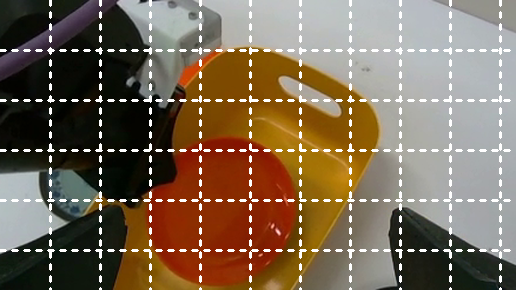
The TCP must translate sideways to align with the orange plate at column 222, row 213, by 4.8 centimetres left.
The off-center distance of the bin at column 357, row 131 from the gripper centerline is 9.5 centimetres right.
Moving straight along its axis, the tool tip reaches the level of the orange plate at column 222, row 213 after 18.2 centimetres.
